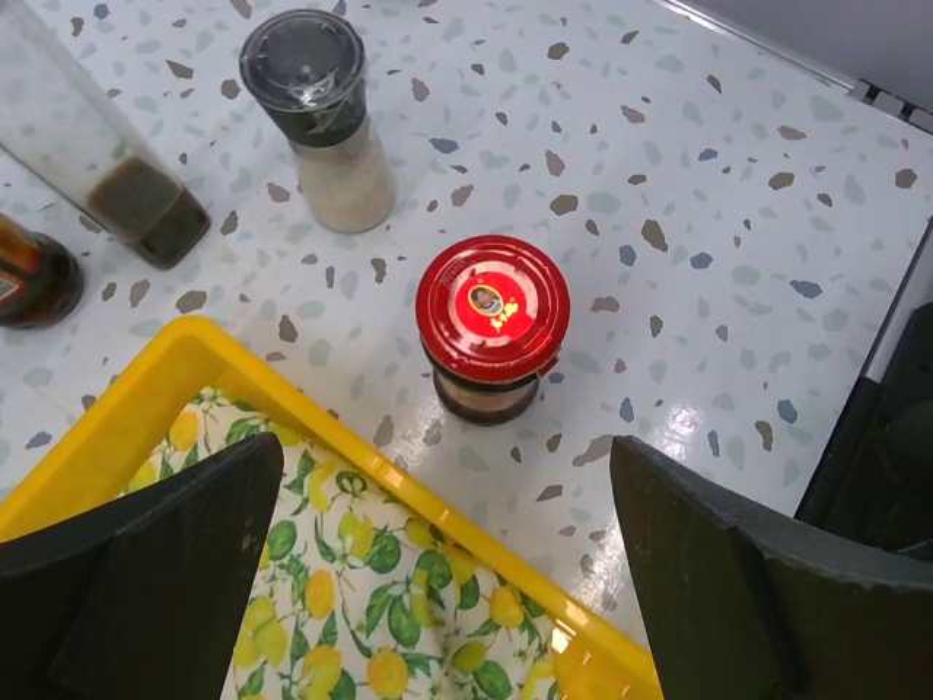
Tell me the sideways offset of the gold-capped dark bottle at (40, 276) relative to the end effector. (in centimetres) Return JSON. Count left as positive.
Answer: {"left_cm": 26.0}
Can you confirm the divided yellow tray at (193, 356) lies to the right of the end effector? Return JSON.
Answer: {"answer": false}
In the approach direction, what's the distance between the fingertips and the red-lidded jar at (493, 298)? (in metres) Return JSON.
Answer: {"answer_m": 0.097}
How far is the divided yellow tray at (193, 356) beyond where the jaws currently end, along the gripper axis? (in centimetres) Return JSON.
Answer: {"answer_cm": 13.7}
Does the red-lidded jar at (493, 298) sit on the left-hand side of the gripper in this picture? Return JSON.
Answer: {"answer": false}
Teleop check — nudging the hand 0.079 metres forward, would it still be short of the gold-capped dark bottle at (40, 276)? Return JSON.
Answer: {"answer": true}
